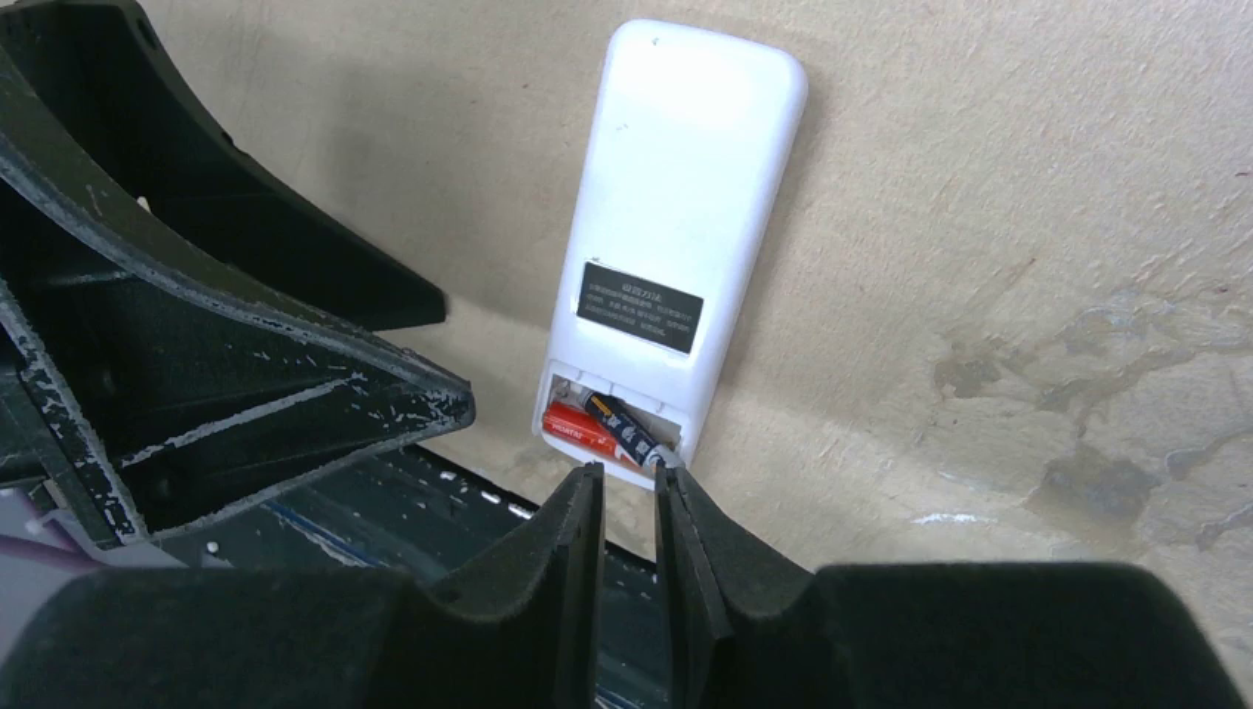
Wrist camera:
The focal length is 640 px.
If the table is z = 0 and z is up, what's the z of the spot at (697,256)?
Roughly 18 mm
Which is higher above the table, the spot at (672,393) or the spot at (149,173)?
The spot at (149,173)
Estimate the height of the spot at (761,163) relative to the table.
Roughly 18 mm
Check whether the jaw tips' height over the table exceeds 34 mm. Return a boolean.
True
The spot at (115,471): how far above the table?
Roughly 116 mm
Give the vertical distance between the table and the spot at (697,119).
Roughly 18 mm
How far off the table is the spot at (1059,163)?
Roughly 0 mm
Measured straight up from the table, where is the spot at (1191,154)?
Roughly 0 mm
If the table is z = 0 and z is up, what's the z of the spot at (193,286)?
Roughly 104 mm
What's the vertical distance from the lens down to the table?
Roughly 186 mm
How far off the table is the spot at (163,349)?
Roughly 103 mm
